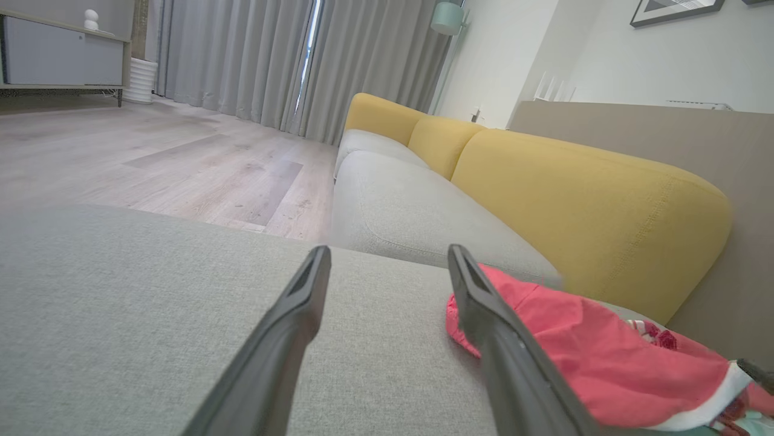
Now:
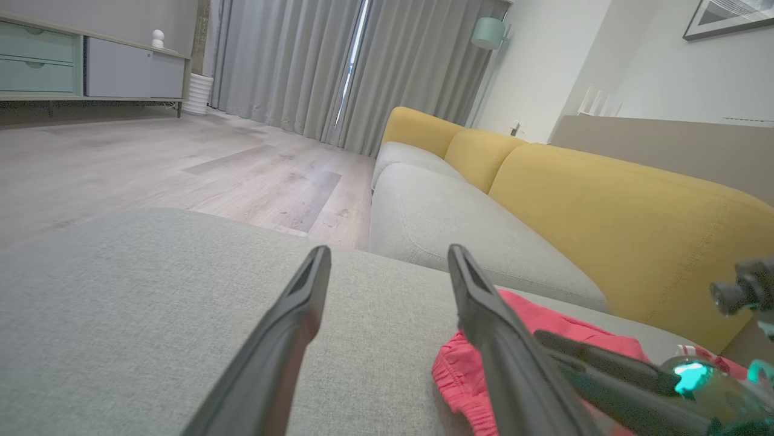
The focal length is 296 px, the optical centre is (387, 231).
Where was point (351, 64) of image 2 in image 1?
[308, 49]
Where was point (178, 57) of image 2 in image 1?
[115, 40]
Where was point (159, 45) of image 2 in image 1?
[93, 26]
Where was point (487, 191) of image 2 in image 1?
[450, 178]
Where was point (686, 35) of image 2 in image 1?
[632, 21]
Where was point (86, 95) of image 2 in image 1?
[7, 83]
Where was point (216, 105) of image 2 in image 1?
[163, 93]
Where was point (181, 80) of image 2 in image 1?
[120, 66]
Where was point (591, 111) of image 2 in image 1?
[546, 96]
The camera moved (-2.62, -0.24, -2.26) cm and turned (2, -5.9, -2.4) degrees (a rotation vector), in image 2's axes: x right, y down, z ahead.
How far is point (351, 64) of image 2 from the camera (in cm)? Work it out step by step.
Same point in image 1: (308, 49)
Lens distortion: small
With the camera's turn undone = (308, 49) rotated by (-2, 5.9, 2.4) degrees = (348, 64)
Shift in x = 348 - 351 = -3 px, too small to triangulate
Depth by eye ≈ 330.3 cm
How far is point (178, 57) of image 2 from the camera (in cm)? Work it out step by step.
Same point in image 1: (115, 40)
Lens distortion: too large to triangulate
Depth by eye ≈ 218.5 cm
